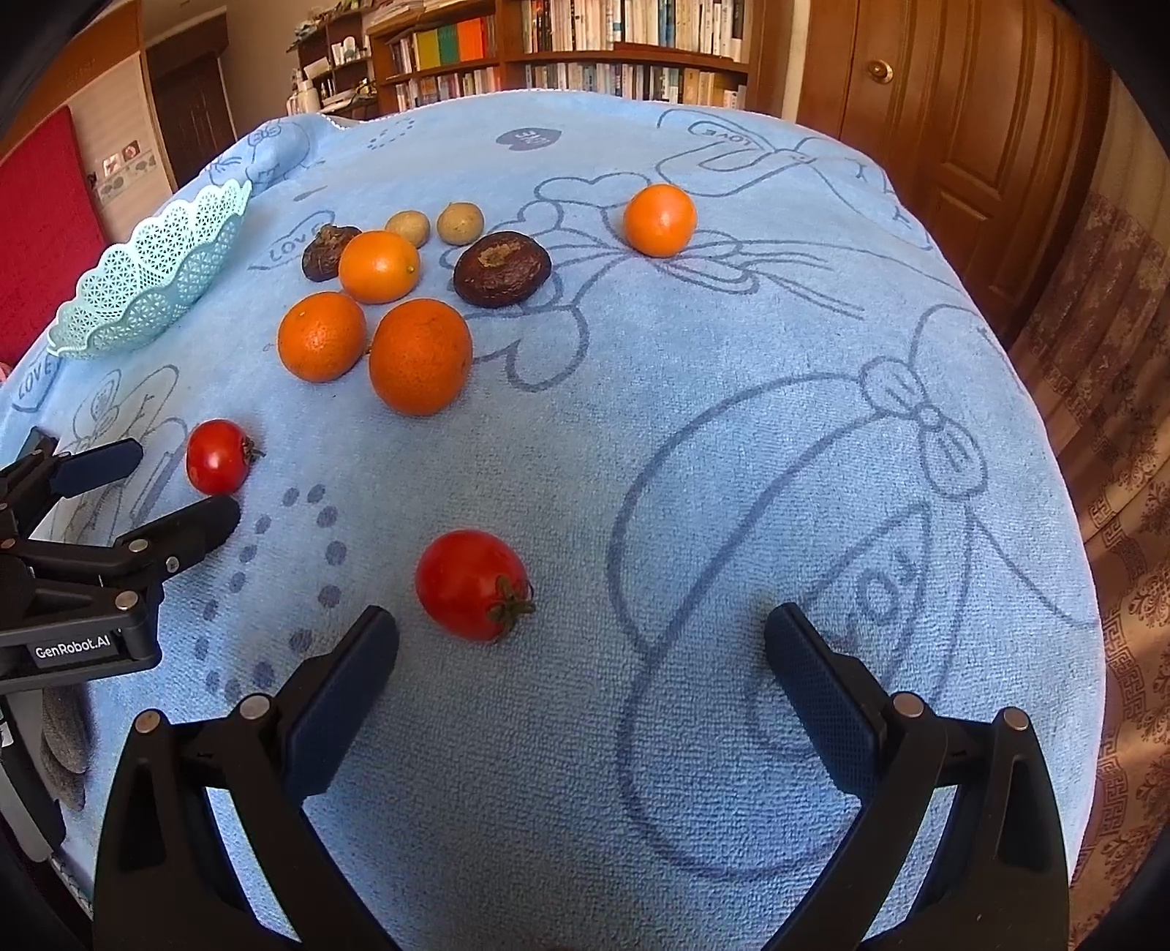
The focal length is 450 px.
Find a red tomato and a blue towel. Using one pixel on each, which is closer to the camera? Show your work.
Red tomato: pixel (473, 586), depth ~ 9.6 cm
Blue towel: pixel (725, 431), depth ~ 14.2 cm
Comparison: 9.6 < 14.2
Answer: red tomato
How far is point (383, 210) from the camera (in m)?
0.256
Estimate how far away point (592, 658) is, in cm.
10.4
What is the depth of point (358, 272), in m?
0.172
